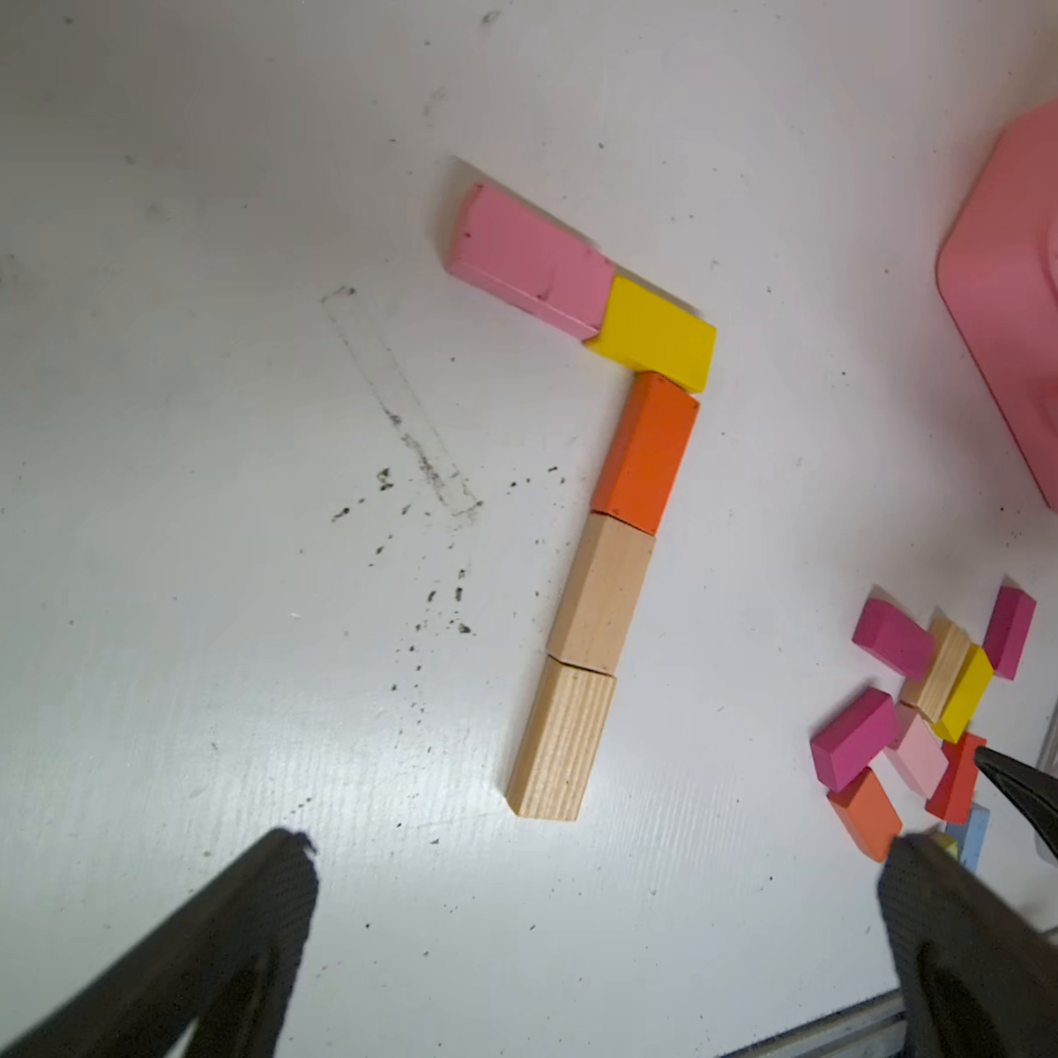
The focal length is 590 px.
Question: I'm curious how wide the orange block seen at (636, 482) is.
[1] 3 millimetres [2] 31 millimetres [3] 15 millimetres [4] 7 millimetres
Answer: 2

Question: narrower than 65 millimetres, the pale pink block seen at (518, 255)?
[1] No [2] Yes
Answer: 2

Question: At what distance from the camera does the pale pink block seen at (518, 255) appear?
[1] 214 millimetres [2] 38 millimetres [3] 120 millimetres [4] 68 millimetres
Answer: 1

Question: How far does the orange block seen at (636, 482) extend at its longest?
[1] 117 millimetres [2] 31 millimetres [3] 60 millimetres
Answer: 3

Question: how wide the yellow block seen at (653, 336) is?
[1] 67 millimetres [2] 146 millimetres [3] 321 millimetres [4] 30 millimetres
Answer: 4

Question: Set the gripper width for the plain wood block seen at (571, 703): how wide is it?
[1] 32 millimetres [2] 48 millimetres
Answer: 1

